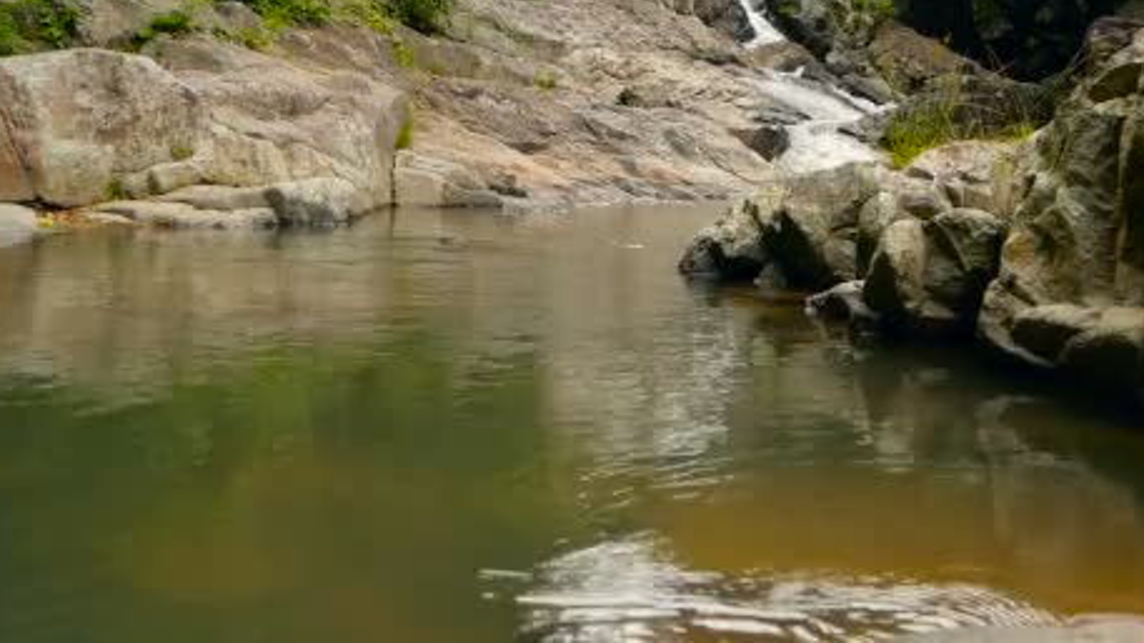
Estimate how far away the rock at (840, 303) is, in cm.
689.8
